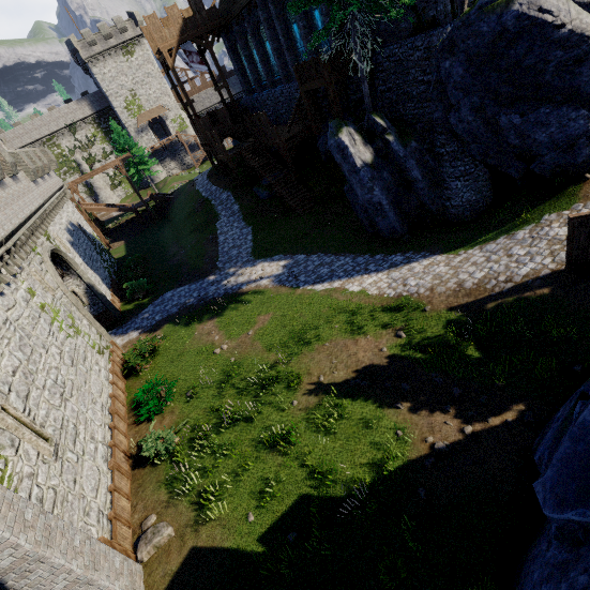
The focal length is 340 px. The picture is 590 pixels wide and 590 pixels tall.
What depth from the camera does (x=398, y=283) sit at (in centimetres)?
1542

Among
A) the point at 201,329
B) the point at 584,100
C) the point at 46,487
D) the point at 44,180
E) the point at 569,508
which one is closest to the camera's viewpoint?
the point at 569,508

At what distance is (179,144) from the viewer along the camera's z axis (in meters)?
61.5

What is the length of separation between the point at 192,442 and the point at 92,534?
392cm

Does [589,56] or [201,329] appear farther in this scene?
[201,329]

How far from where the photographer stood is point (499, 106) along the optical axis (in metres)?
12.8

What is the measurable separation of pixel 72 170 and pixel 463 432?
6980cm

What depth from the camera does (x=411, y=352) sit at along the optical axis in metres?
12.4

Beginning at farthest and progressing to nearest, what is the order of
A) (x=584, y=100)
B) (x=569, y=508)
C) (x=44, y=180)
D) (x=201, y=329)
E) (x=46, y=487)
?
1. (x=44, y=180)
2. (x=201, y=329)
3. (x=584, y=100)
4. (x=46, y=487)
5. (x=569, y=508)

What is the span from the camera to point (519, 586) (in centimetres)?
662

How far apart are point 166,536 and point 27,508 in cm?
422

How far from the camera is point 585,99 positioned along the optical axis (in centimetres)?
1167

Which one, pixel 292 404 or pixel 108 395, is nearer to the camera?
pixel 292 404

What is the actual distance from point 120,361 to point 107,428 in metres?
5.86

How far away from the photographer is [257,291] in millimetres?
19796

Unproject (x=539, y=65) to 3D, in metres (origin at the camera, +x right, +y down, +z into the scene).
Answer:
(7.99, -7.51, 11.40)

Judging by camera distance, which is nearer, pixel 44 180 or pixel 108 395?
pixel 108 395

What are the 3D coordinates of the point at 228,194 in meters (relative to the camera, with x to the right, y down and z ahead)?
(-6.10, -9.19, 31.18)

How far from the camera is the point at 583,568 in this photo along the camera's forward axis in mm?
5143

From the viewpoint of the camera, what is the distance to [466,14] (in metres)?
11.6

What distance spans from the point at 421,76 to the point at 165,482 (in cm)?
2052

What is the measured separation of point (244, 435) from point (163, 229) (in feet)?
99.6

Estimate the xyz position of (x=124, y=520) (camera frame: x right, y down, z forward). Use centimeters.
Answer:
(-535, 710, 1065)
